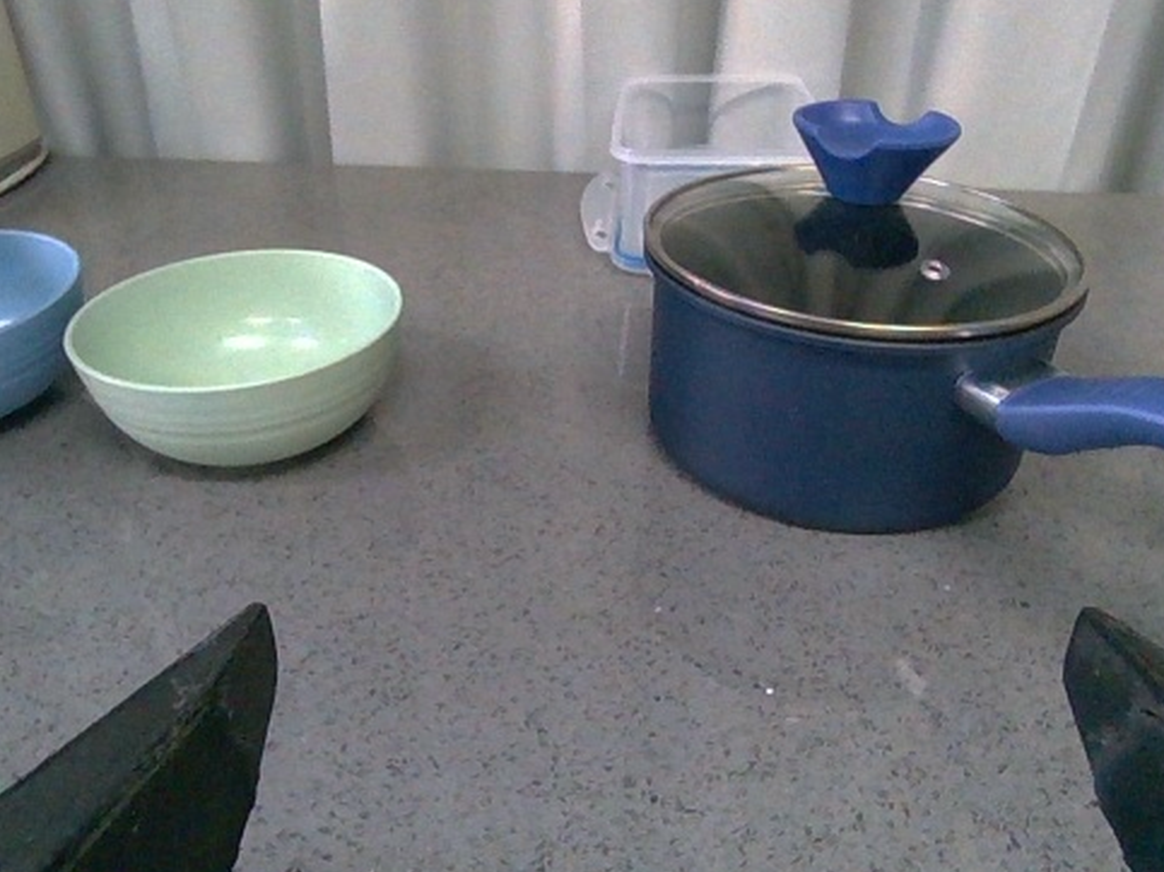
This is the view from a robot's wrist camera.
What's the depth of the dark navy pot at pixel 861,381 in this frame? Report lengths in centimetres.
approx. 32.7 centimetres

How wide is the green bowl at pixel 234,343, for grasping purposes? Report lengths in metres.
approx. 0.117 metres

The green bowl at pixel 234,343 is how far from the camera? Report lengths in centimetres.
approx. 45.7 centimetres

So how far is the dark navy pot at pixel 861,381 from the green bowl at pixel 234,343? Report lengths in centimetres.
approx. 29.2 centimetres

